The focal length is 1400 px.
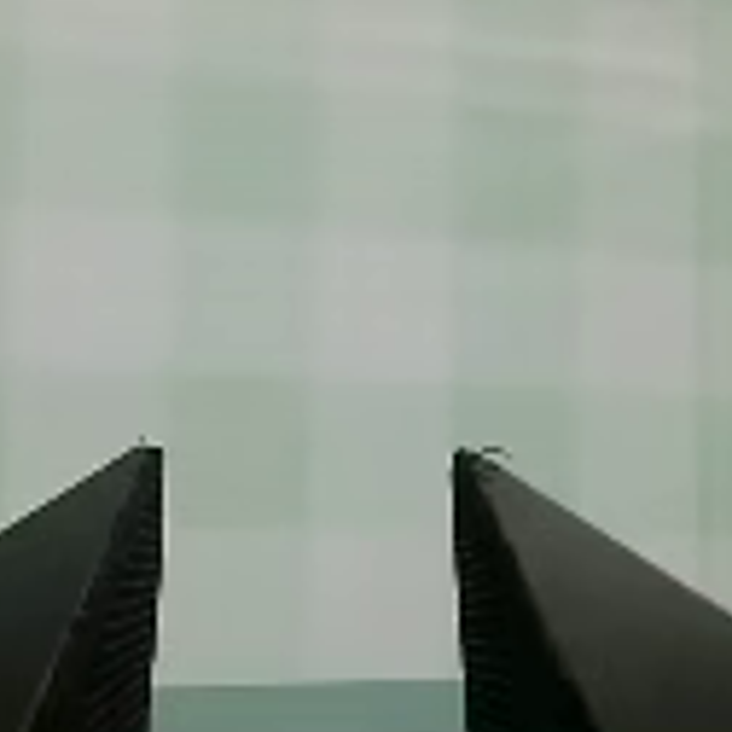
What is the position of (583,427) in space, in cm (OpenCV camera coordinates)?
(6.0, 1.7, 39.1)

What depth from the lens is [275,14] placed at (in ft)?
1.19

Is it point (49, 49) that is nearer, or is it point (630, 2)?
point (49, 49)

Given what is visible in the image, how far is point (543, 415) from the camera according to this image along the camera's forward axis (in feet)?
1.27

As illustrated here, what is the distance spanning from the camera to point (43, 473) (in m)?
0.34

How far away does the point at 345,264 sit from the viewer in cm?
36.7

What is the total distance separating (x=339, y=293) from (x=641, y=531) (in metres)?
0.11

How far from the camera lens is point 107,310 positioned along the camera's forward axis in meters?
0.34

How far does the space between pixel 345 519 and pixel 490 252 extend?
8.3cm

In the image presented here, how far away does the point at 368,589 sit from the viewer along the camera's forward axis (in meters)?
0.37

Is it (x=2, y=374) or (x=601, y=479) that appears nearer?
(x=2, y=374)

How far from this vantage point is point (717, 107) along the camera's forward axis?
410 millimetres

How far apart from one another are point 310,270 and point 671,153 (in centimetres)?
11.6

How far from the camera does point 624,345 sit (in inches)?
15.61

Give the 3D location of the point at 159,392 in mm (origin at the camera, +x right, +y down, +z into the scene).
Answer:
(-51, 7, 348)

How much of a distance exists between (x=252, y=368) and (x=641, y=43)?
15.1cm

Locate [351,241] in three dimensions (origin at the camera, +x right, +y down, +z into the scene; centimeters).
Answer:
(-0.4, -3.3, 36.8)

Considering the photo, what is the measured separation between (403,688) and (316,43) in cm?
17.1

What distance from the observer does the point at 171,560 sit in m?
0.35

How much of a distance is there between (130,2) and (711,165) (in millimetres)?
175
